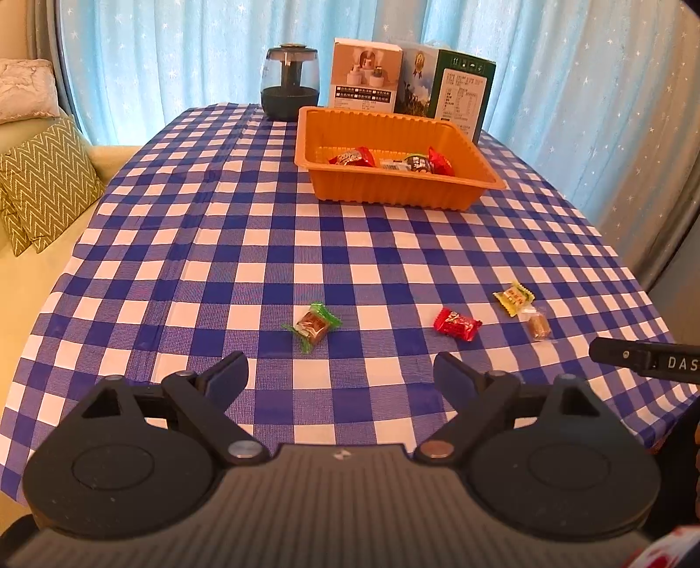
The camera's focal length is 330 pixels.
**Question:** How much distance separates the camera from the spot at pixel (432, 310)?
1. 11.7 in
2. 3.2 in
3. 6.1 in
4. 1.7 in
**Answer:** 1

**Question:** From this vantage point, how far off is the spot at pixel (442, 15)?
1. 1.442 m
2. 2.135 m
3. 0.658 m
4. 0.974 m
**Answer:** 3

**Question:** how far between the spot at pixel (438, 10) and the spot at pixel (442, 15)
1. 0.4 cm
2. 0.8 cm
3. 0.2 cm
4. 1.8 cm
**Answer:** 4

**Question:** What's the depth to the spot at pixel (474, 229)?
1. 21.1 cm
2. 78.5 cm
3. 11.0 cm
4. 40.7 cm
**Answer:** 4

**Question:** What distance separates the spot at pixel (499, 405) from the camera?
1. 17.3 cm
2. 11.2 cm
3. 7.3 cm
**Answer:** 3

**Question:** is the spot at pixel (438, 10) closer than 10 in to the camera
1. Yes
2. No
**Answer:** 2

